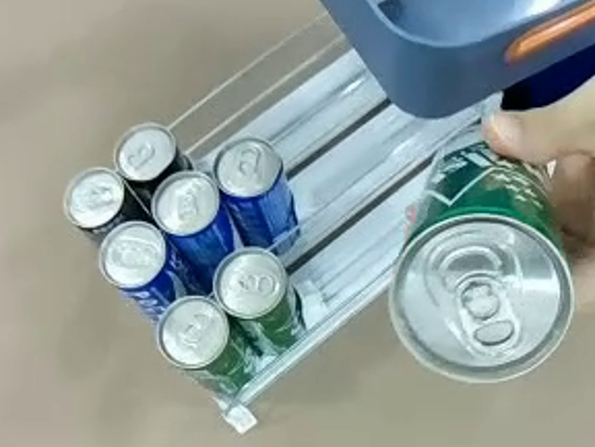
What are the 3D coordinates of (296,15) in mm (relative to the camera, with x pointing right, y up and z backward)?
(-4, 221, -776)

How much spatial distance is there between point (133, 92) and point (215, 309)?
0.339 m

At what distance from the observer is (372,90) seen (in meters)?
0.725

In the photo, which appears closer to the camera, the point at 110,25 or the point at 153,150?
the point at 153,150

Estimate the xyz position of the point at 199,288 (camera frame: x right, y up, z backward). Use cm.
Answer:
(-8.5, -5.5, -63.4)

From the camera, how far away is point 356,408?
61.6 cm

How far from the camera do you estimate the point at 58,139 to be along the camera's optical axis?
75.6cm

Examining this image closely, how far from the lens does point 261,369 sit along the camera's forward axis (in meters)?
0.623

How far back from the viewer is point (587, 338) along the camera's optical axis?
611 millimetres

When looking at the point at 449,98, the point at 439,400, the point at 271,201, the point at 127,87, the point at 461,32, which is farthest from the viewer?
the point at 127,87

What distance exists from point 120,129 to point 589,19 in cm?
49.6

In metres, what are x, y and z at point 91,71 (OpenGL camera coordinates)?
(-0.226, 0.166, -0.784)

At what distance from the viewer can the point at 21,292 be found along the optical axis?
69.8cm

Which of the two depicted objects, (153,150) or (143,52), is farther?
(143,52)

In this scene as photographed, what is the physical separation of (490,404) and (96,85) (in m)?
0.515

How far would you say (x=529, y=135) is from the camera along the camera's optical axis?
0.938 ft

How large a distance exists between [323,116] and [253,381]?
264 millimetres

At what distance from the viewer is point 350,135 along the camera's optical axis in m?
0.712

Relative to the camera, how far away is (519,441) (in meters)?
0.585

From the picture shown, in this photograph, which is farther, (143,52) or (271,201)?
(143,52)

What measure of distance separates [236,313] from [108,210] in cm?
14.2

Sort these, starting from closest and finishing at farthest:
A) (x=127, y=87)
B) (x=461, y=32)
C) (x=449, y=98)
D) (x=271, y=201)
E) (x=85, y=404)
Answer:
(x=449, y=98), (x=461, y=32), (x=271, y=201), (x=85, y=404), (x=127, y=87)

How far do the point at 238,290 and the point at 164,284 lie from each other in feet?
0.217
